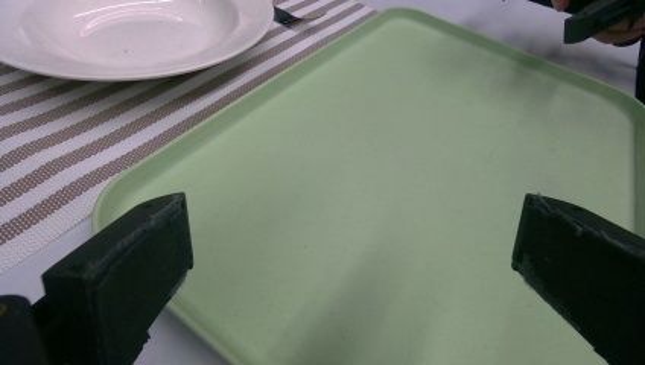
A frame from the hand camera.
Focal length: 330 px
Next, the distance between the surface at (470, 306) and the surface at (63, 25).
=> about 13.9 in
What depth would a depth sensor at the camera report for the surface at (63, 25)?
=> about 10.3 in
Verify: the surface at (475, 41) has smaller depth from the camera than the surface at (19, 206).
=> no
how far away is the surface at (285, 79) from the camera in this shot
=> about 10.2 in
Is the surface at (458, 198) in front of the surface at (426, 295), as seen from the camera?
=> no
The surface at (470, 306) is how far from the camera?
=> about 6.5 in
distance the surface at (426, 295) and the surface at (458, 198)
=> about 2.9 in
